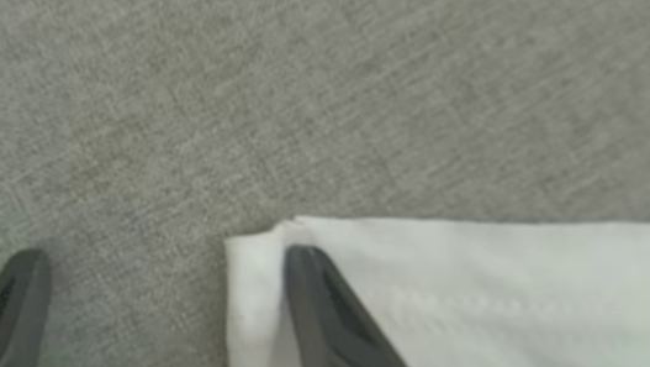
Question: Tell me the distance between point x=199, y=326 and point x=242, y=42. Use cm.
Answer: 5.4 centimetres

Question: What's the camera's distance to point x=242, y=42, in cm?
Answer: 11.7 centimetres

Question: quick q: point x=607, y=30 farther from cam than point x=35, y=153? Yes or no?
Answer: yes

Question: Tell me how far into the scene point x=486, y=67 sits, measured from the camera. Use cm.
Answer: 12.6 centimetres

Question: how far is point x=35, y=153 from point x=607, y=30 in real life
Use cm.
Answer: 11.1 centimetres

